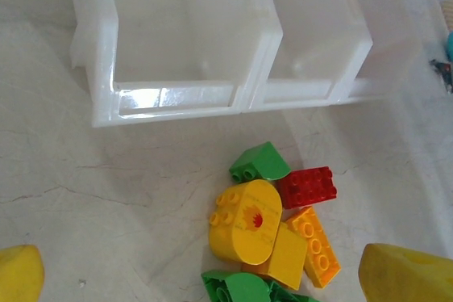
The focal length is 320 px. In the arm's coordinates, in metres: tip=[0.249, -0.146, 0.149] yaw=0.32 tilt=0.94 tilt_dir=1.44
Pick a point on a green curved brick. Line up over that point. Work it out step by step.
Green curved brick: pixel (260, 161)
Where the gripper would land: (91, 262)
Gap right in the image ≈ 0.114 m
Gap up in the image ≈ 0.073 m
Image right, in the arm's axes = (cos(yaw), sin(yaw)) = (cos(0.32), sin(0.32)) = (0.949, 0.315)
Image up, in the arm's axes = (-sin(yaw), cos(yaw)) = (-0.315, 0.949)
Move = gap right × image right + gap up × image up = 0.114 × (0.949, 0.315) + 0.073 × (-0.315, 0.949) = (0.085, 0.105) m
New position = tip + move = (0.249, -0.146) + (0.085, 0.105) = (0.334, -0.041) m
Length of the move = √(0.085² + 0.105²) = 0.135 m
Lined up before moving (within 0.02 m)? 0.135 ≥ 0.02, so no
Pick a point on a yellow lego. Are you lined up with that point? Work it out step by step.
Yellow lego: pixel (244, 222)
Where the gripper would land: (91, 262)
Gap right in the image ≈ 0.096 m
Gap up in the image ≈ 0.026 m
Image right, in the arm's axes = (cos(yaw), sin(yaw)) = (cos(0.32), sin(0.32)) = (0.949, 0.315)
Image up, in the arm's axes = (-sin(yaw), cos(yaw)) = (-0.315, 0.949)
Move = gap right × image right + gap up × image up = 0.096 × (0.949, 0.315) + 0.026 × (-0.315, 0.949) = (0.083, 0.055) m
New position = tip + move = (0.249, -0.146) + (0.083, 0.055) = (0.332, -0.091) m
Length of the move = √(0.083² + 0.055²) = 0.100 m
Lined up (within 0.02 m)? 0.100 ≥ 0.02, so no
